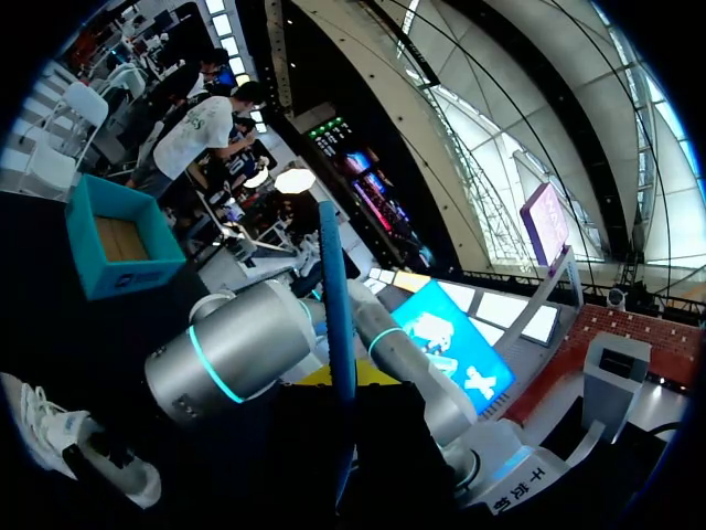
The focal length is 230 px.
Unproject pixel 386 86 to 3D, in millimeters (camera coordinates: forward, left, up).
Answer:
(4291, -851, 4406)

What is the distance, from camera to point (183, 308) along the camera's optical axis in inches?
26.19

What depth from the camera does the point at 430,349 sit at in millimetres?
1510

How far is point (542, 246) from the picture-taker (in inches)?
61.97

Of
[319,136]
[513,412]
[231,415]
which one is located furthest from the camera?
[319,136]

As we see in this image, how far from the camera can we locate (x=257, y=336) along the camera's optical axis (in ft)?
0.637

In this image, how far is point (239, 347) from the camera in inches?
7.29

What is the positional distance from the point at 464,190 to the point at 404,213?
6.171 feet

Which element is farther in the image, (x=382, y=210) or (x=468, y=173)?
(x=382, y=210)

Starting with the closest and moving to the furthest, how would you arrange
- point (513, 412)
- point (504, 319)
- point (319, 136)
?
point (513, 412), point (504, 319), point (319, 136)

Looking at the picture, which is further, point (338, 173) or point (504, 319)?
point (338, 173)

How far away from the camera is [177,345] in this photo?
0.573 feet

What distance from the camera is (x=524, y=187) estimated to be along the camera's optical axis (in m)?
3.522

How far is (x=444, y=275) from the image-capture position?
6.172 meters

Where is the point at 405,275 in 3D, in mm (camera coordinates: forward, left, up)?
(6394, -1509, -148)

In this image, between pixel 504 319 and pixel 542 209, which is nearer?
pixel 542 209

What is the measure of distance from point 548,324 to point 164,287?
3380 millimetres

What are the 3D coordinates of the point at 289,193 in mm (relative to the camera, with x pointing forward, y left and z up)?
(6041, 1697, 2102)

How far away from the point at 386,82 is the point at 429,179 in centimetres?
273.9

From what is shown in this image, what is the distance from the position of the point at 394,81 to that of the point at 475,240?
462.1 cm

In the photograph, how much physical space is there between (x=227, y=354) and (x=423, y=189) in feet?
21.539

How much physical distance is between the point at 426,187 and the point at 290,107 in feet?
15.074

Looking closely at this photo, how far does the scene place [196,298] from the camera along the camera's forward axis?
785 millimetres
